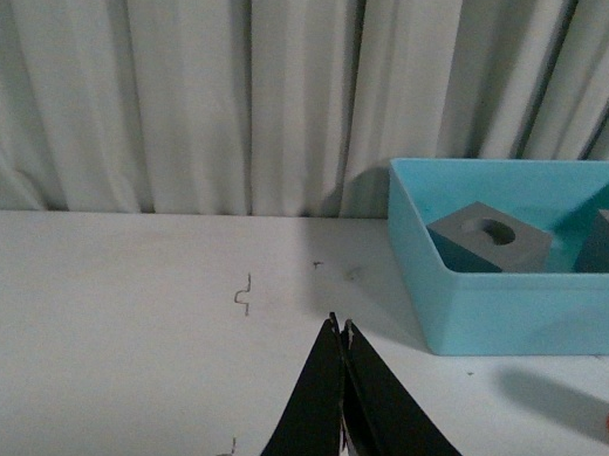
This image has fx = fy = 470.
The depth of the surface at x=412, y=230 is 47.9 cm.
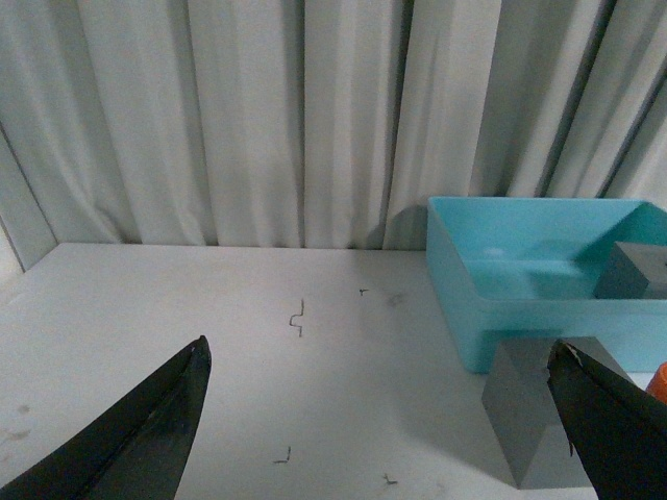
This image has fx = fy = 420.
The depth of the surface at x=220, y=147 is 54.8 cm.
